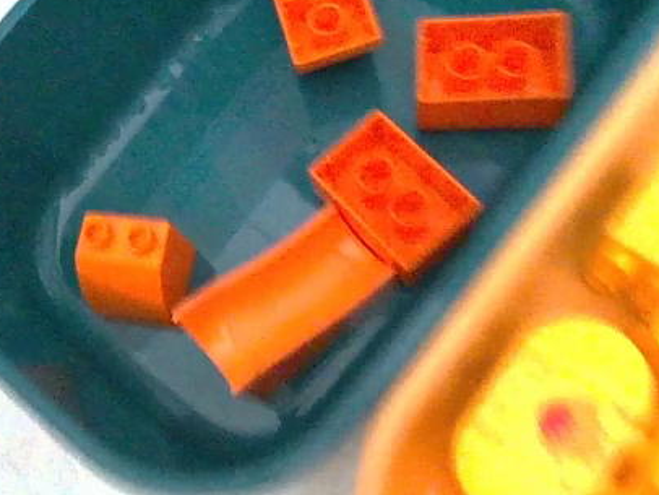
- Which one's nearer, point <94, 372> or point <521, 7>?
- Point <94, 372>, I think.
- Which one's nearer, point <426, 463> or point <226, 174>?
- Point <426, 463>, I think.
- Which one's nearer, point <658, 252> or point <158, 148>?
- Point <658, 252>, I think.
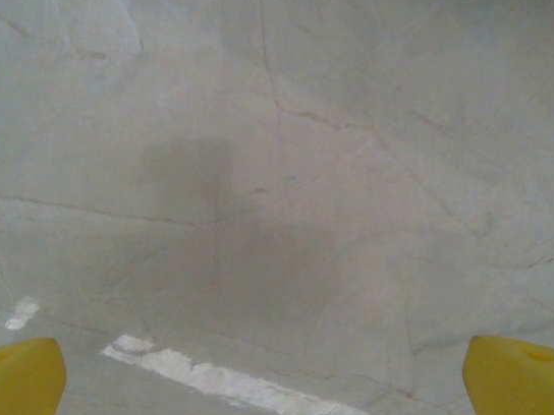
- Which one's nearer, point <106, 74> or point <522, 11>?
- Point <106, 74>, I think.
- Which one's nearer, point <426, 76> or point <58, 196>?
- Point <58, 196>, I think.
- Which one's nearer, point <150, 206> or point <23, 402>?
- Point <23, 402>, I think.
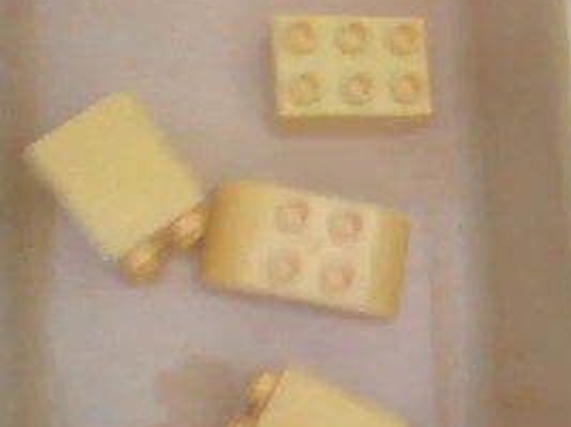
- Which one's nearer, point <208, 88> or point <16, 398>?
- Point <16, 398>, I think.
